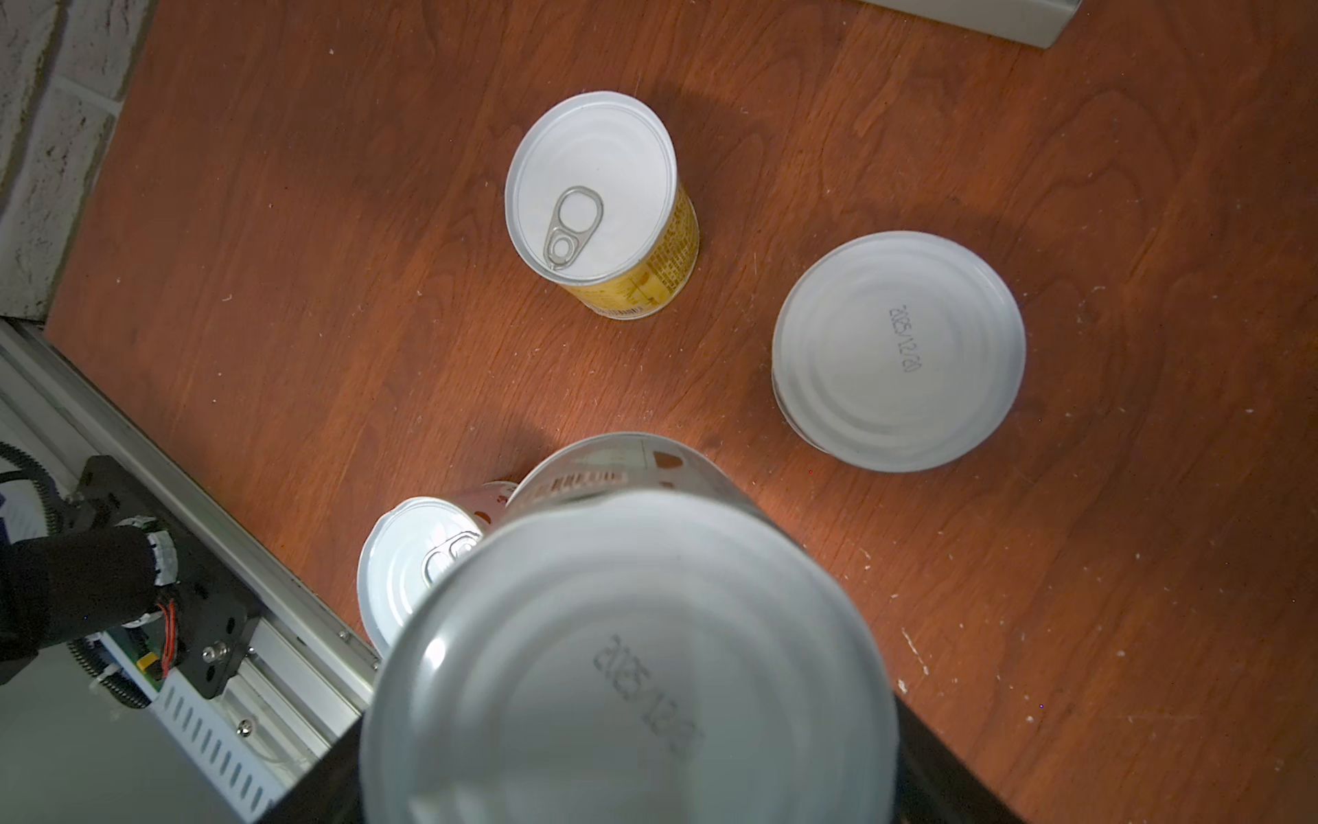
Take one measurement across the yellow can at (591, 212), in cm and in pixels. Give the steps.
Physical size: about 7.4 cm
Endpoints: (512, 239), (680, 183)
Apparent size = sqrt((680 - 512)^2 + (239 - 183)^2) = 177 px
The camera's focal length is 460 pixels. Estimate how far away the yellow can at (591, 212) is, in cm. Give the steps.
Depth = focal length * physical size / apparent size = 460 * 7.4 / 177 = 19.2 cm
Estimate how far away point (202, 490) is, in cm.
33.8
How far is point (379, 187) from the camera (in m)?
0.30
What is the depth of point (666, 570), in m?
0.06
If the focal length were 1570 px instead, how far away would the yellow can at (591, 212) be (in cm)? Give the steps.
Depth = focal length * physical size / apparent size = 1570 * 7.4 / 177 = 65.6 cm
